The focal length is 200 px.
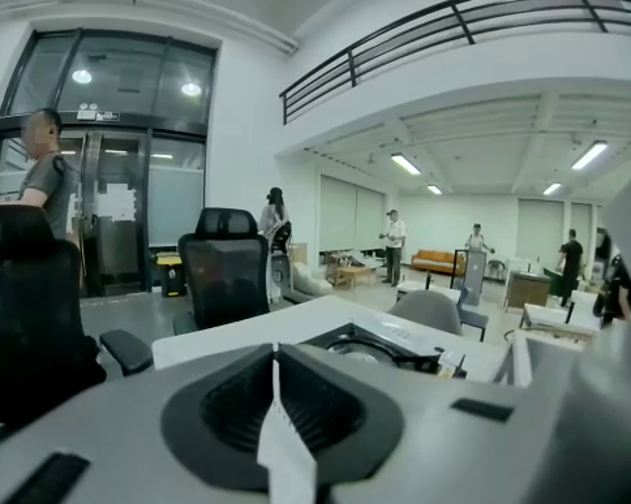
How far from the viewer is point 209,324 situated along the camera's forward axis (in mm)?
877

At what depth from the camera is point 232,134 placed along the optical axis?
2.617m

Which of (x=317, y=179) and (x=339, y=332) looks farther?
(x=317, y=179)

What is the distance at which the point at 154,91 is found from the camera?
1822mm

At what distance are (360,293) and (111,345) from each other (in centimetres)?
380.2

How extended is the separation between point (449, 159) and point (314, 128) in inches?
112.57

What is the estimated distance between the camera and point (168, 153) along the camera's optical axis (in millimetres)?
2230

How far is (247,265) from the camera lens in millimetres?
1053

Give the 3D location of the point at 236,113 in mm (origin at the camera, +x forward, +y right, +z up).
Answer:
(2591, -1183, 2249)

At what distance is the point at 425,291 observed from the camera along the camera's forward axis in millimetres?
929

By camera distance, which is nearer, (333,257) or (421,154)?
(421,154)

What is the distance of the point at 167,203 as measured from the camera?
2.339 m

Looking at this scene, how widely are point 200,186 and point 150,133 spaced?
1120mm

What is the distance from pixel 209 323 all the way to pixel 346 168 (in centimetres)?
460.4

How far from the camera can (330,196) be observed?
445.3cm

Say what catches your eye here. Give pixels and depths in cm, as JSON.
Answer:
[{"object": "stove", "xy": [377, 347], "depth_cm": 34.8}]

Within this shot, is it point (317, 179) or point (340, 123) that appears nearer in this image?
point (340, 123)

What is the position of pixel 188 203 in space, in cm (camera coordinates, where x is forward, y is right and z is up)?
(257.4, -193.3, 75.8)
